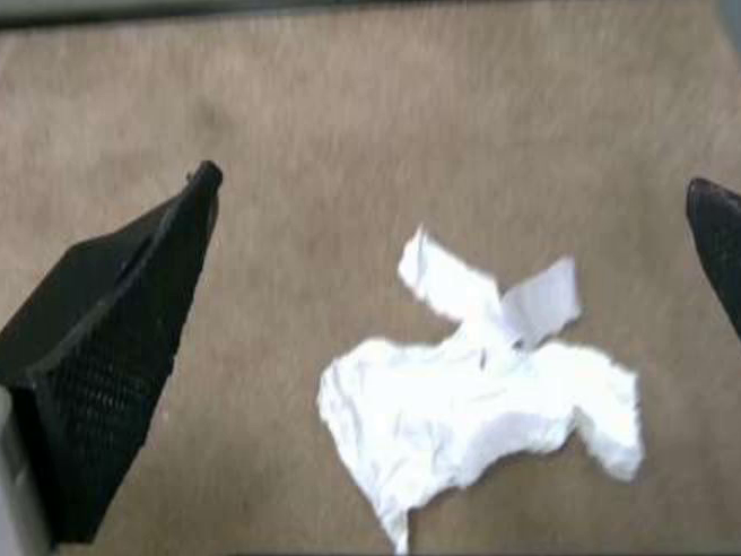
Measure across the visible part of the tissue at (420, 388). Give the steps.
Physical size: about 16.3 cm
Edges: (322, 421), (563, 341)
Apparent size = sqrt((563 - 322)^2 + (421 - 341)^2) = 254 px
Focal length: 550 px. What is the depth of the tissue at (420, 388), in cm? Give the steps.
Distance from the camera = focal length * physical size / apparent size = 550 * 16.3 / 254 = 35.3 cm
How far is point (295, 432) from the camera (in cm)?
35.7
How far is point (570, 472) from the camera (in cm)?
33.3
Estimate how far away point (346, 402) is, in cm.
34.8
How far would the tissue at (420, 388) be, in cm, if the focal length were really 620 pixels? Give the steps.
Distance from the camera = focal length * physical size / apparent size = 620 * 16.3 / 254 = 39.8 cm
